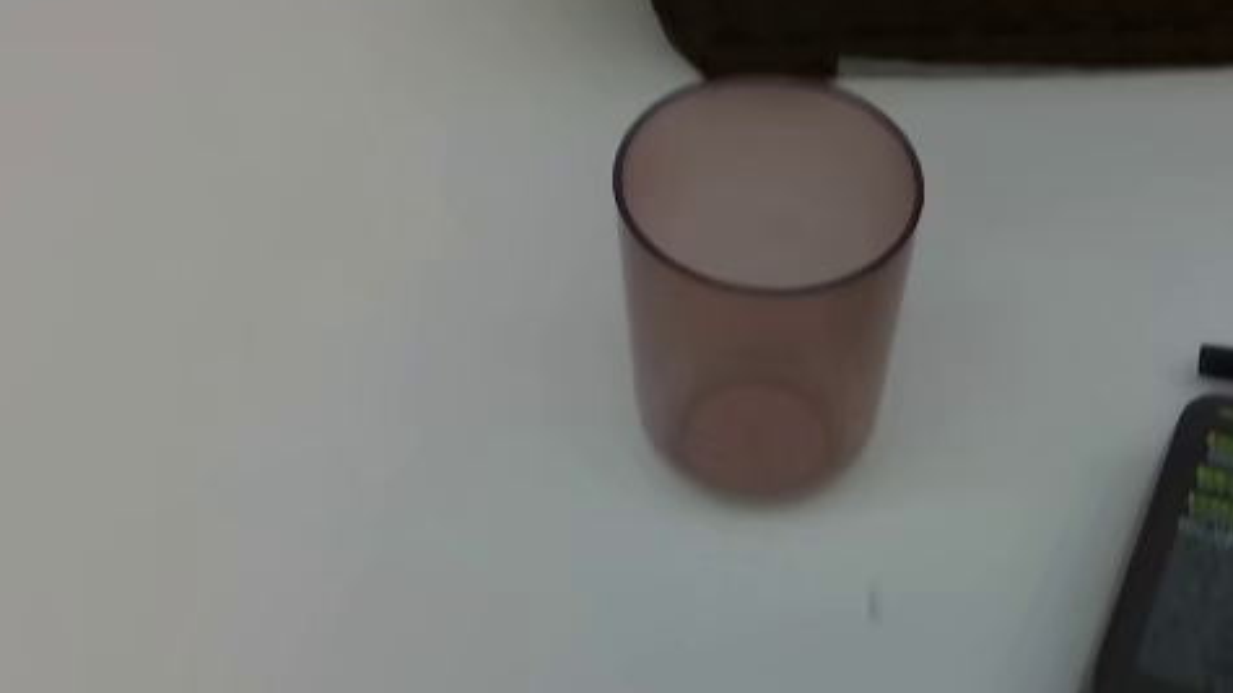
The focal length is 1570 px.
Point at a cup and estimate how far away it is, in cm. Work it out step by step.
Location: (772, 193)
Edge pixels: (769, 79), (769, 499)
Apparent span = 499 − 79 = 420 px
Actual span ≈ 10.5 cm
Distance = focal length × actual span / apparent span = 1570 × 10.5 / 420 = 39.2 cm
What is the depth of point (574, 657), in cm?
39.6
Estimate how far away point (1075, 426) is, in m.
0.444
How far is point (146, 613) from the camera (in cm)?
39.3
